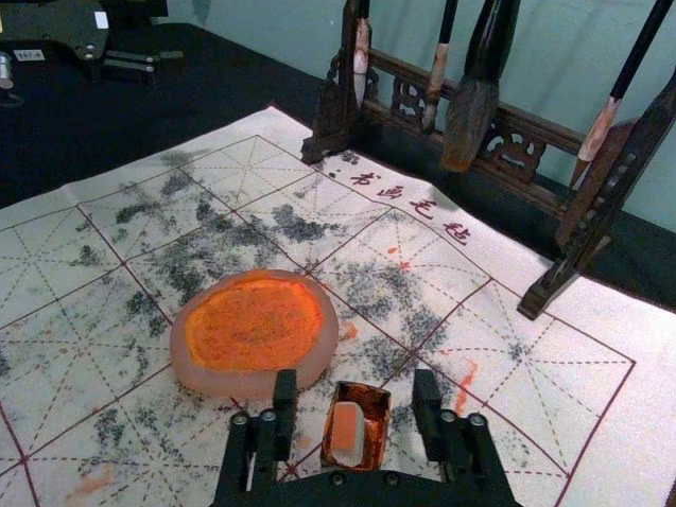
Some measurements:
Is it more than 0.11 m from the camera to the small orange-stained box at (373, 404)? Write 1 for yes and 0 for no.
1
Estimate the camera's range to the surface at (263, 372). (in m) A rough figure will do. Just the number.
0.24
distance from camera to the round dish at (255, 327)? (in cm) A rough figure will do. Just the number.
26
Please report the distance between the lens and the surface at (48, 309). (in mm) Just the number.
284
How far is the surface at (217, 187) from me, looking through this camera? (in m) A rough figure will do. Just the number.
0.39
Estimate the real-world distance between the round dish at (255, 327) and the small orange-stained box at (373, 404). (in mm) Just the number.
94
